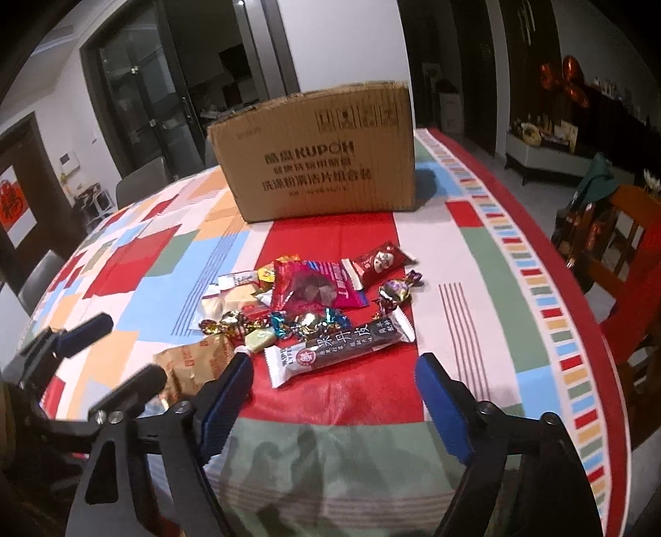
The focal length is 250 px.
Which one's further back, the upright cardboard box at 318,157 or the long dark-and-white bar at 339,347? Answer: The upright cardboard box
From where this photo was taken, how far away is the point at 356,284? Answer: 8.5 in
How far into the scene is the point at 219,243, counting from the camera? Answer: 13.0 in
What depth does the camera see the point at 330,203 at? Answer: 11.8 in
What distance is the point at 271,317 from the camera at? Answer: 8.0 in
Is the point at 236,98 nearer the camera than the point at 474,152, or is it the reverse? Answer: The point at 474,152
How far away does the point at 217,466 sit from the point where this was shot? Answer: 5.2 in
